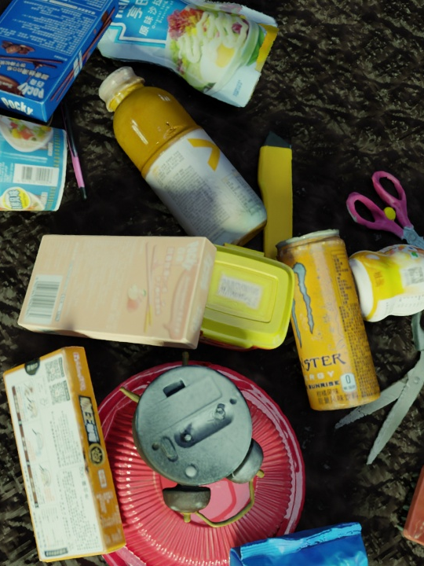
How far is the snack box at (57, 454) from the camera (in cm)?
55.8
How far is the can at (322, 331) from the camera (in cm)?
60.9
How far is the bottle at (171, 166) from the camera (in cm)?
63.7
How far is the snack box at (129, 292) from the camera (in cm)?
57.8
